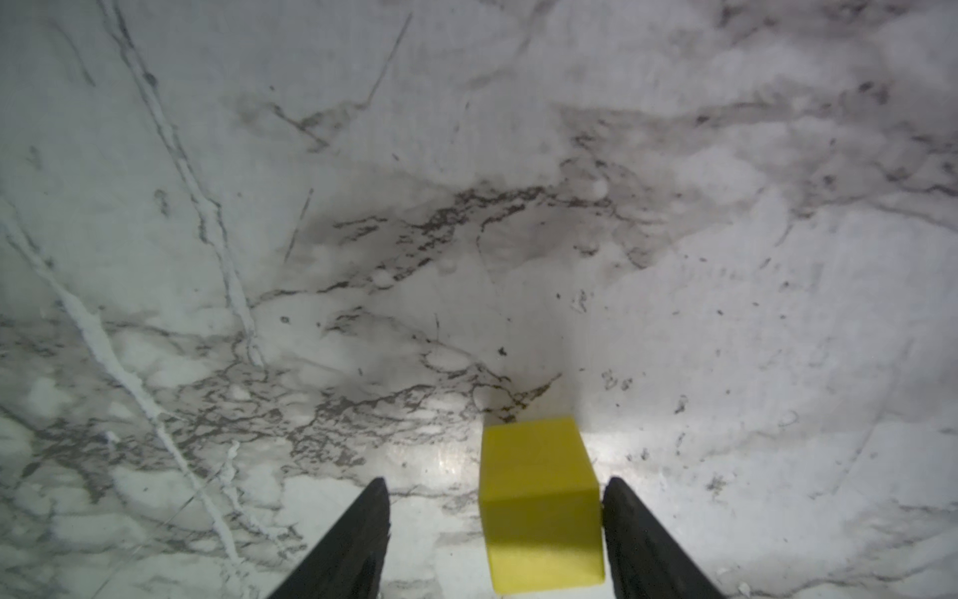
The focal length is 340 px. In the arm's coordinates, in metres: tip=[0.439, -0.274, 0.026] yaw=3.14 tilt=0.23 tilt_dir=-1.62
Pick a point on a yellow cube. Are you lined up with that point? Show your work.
Yellow cube: pixel (540, 504)
Where the gripper would land: (489, 502)
Offset right in the image ≈ 0.013 m
Offset up in the image ≈ 0.007 m
Image right, in the arm's axes = (cos(yaw), sin(yaw)) = (cos(3.14), sin(3.14)) = (-1.000, 0.002)
Image up, in the arm's axes = (-sin(yaw), cos(yaw)) = (-0.002, -1.000)
Move = offset right · image right + offset up · image up = 0.013 · (-1.000, 0.002) + 0.007 · (-0.002, -1.000) = (-0.013, -0.007) m
Target = tip + move = (0.439, -0.274) + (-0.013, -0.007) = (0.426, -0.281) m
Length of the move = √((-0.013)² + (-0.007)²) = 0.015 m
Lined up (within 0.02 m)? 0.015 < 0.02, so yes
